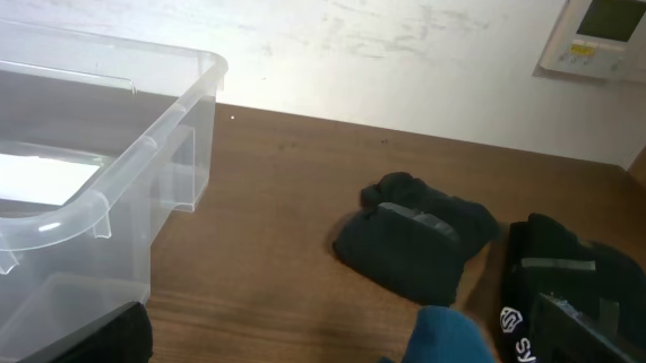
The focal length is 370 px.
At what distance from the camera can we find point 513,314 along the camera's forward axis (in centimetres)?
29.0

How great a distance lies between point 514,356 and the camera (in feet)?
0.911

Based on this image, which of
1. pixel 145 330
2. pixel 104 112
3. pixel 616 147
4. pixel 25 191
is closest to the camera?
pixel 145 330

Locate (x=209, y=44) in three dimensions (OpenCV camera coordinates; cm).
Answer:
(-17.3, -20.9, 56.4)

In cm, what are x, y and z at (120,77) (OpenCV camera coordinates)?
(-20.5, -10.5, 37.2)

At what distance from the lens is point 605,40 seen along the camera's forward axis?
1.773 feet

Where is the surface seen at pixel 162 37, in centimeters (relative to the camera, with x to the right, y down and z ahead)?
(-24.4, -21.8, 56.0)

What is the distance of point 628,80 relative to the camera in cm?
58.0

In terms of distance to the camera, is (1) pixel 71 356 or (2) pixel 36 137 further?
(2) pixel 36 137

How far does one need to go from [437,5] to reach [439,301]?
428mm

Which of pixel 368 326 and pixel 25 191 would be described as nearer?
pixel 368 326

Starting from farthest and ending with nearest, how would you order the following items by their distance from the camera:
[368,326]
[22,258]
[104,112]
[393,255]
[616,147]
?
[616,147] → [104,112] → [393,255] → [368,326] → [22,258]

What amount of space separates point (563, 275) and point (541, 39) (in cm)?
40.8

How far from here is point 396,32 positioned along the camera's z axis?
1.809 ft

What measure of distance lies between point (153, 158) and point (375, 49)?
17.22 inches

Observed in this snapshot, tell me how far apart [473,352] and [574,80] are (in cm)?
59.4

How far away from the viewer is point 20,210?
12.96 inches

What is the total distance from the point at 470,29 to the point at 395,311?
1.456ft

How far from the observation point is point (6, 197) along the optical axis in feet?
1.116

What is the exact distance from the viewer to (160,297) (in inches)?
11.04

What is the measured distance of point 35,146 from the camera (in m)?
0.412

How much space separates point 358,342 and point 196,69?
11.55 inches

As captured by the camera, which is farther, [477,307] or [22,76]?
[22,76]
